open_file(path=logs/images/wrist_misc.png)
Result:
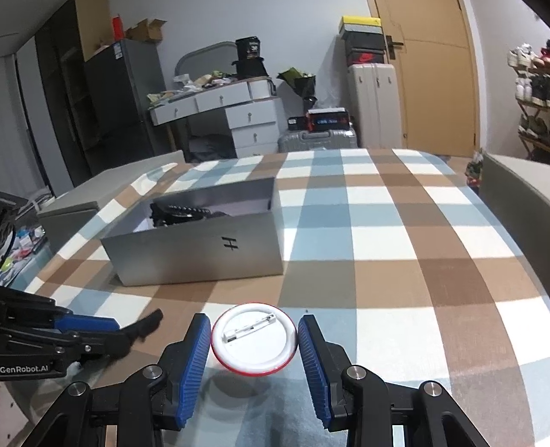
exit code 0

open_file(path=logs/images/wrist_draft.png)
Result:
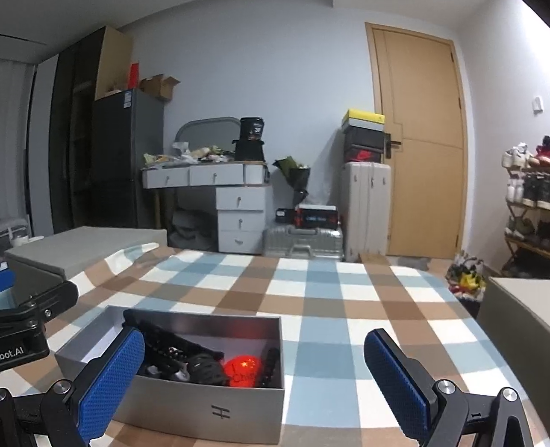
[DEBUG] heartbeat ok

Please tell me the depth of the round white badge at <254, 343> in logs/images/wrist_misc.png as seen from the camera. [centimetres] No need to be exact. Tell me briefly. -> Around 11 cm.
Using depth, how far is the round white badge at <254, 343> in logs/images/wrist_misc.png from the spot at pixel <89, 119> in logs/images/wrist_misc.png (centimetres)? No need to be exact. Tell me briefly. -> Straight line: 272 cm.
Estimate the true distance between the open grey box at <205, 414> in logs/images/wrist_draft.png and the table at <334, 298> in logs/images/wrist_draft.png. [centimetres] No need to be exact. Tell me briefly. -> Somewhere around 30 cm.
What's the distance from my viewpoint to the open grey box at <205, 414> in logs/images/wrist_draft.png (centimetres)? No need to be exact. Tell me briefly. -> It's 14 cm away.
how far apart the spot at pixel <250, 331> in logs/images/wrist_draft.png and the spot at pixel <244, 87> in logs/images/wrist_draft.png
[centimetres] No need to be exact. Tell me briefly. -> About 224 cm.
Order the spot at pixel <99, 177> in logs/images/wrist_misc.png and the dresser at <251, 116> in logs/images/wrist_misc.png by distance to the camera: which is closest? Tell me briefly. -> Should be the spot at pixel <99, 177> in logs/images/wrist_misc.png.
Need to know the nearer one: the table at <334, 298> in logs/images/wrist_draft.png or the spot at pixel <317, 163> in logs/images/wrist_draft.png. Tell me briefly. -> The table at <334, 298> in logs/images/wrist_draft.png, it seems.
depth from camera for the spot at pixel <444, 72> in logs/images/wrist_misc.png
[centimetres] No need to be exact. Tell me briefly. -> The spot at pixel <444, 72> in logs/images/wrist_misc.png sits about 159 cm away.
